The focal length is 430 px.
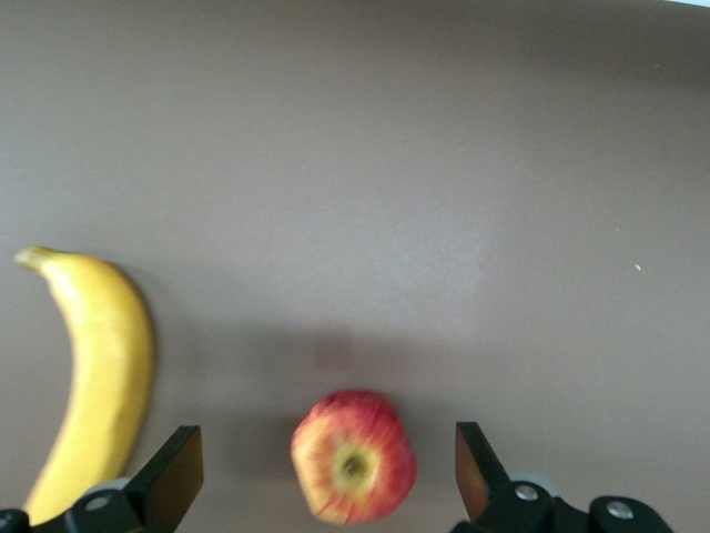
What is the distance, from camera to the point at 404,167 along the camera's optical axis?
0.288 meters

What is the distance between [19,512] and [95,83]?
27.8cm

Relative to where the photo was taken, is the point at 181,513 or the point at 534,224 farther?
the point at 534,224

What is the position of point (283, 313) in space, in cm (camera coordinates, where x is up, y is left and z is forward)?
(-2.8, 5.0, 28.5)

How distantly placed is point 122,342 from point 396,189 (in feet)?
0.651

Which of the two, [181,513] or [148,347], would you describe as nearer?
[181,513]

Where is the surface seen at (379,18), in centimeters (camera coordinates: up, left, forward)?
(17.1, -1.5, 28.9)

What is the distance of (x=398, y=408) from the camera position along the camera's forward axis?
28.4 cm

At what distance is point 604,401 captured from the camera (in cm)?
28.6

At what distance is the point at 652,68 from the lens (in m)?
0.291

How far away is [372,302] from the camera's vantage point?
286 mm

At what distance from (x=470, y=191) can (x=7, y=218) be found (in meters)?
0.310

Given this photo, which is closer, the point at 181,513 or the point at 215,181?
the point at 181,513

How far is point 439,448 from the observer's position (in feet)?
0.931

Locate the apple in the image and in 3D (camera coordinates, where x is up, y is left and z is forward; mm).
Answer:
(352, 458), at (-106, 4, 242)

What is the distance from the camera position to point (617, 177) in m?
0.290

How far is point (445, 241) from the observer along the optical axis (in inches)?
11.32

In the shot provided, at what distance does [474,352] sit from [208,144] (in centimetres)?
22.5

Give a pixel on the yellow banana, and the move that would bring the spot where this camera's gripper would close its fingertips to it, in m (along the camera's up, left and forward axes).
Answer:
[105, 355], offset (0.012, 0.141, 0.092)
